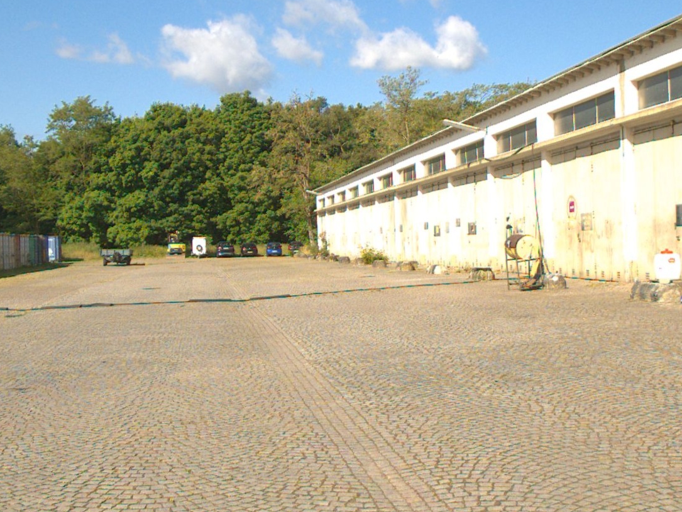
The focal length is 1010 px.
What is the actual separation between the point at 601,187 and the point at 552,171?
12.7 feet

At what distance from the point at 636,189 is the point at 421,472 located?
20008mm

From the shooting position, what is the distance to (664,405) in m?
8.63

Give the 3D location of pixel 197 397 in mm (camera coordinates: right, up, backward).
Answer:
(-1433, -1347, -10105)

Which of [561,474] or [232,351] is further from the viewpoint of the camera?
[232,351]

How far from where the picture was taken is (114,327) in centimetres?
1981

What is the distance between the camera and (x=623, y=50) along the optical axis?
25.0 m

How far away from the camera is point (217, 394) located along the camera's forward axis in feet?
34.3

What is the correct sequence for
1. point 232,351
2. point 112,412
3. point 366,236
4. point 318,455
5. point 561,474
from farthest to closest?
point 366,236, point 232,351, point 112,412, point 318,455, point 561,474

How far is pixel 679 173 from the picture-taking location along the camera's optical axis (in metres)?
23.1

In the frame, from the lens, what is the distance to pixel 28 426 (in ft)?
28.3

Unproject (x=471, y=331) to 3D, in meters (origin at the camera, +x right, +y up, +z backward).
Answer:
(2.05, -1.13, -15.98)

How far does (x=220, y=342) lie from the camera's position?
16109mm

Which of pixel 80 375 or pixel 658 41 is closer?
pixel 80 375

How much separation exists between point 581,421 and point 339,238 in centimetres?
7105

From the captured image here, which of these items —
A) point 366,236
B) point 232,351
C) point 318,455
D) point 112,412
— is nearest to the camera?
point 318,455

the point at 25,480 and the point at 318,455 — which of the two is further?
the point at 318,455

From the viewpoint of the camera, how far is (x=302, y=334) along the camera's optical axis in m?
17.3

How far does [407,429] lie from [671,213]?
56.6 feet

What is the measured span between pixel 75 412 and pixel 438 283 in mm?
22532

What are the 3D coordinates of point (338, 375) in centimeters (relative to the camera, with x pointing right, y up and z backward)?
(-3, -132, -1187)

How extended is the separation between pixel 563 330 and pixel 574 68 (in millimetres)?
14312

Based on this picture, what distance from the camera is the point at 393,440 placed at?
7886mm
